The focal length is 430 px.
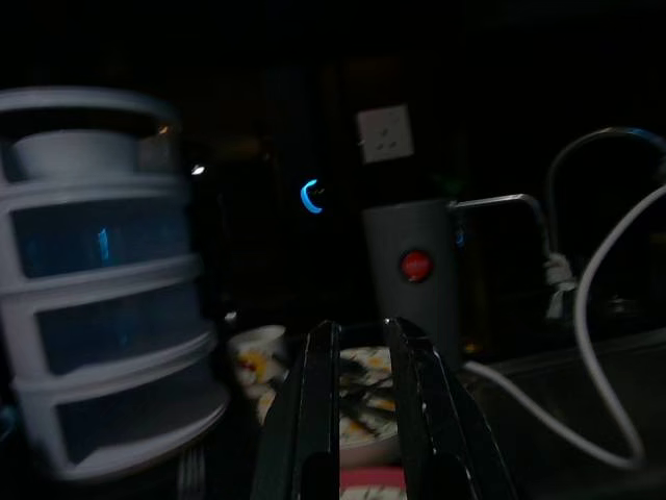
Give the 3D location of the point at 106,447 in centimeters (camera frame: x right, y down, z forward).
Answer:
(-25.7, 21.9, 46.4)

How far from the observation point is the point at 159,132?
55.8 centimetres

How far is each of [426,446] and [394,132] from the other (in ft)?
2.161

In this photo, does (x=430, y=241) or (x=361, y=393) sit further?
(x=430, y=241)

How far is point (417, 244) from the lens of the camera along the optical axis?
1.821 ft

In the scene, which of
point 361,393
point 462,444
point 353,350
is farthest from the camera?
point 353,350

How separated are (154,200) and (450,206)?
0.381 metres

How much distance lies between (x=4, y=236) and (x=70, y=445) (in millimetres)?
230

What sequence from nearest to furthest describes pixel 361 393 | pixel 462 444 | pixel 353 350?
pixel 462 444 < pixel 361 393 < pixel 353 350

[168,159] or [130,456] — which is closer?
[130,456]

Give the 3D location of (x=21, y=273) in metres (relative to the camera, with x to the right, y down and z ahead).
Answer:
(-0.331, 0.026, 0.438)

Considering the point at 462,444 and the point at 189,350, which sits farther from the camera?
the point at 189,350

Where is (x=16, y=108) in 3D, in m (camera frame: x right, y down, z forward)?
(-0.351, -0.152, 0.457)

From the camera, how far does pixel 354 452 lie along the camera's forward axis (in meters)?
0.359

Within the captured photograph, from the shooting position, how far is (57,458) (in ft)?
1.451

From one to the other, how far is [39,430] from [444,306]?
1.614 feet

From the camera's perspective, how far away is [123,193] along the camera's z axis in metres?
0.467

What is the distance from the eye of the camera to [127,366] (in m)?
0.458

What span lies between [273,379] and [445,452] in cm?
42.7

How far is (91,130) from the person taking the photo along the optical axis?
1.641 feet

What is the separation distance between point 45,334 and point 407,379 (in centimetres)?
49.6

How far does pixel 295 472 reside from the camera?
67 mm

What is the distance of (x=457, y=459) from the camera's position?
6.6 centimetres
